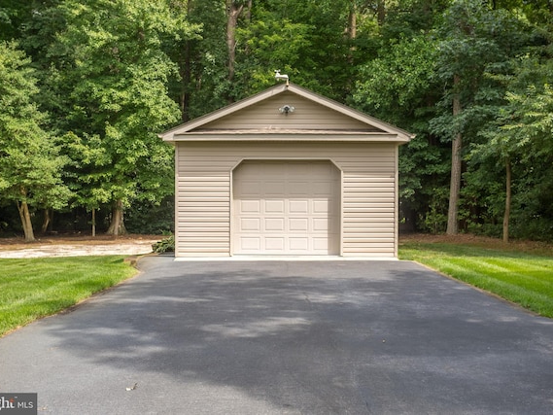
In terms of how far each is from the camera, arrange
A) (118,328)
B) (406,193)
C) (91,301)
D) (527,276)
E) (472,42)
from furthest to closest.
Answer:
(406,193)
(472,42)
(527,276)
(91,301)
(118,328)

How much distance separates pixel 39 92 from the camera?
24339mm

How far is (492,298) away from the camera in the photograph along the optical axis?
8363 mm

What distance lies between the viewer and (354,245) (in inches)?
527

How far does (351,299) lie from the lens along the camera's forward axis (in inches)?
322

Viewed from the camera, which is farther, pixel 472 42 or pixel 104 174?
pixel 104 174

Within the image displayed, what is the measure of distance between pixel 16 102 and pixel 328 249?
641 inches

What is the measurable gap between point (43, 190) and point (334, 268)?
51.2 ft

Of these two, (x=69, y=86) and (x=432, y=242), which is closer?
(x=432, y=242)

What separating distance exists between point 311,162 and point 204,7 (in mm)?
19156

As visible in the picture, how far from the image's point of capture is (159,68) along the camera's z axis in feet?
79.4

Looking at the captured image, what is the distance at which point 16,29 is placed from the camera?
94.4ft

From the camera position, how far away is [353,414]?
3789 mm

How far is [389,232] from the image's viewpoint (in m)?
13.4

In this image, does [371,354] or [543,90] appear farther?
[543,90]

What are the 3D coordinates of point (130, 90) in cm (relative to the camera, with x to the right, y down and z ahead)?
(-635, -508, 2330)

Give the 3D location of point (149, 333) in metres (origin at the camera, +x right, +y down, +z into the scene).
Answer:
(-1.46, 1.45, 6.13)

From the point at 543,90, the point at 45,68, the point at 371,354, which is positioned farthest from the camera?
the point at 45,68

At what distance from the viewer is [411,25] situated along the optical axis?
25229mm

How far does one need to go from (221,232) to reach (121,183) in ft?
40.9

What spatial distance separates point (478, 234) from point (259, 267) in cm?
1385

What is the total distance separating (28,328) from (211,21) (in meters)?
25.9

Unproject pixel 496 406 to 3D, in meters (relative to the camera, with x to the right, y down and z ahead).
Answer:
(1.63, 1.48, 3.95)
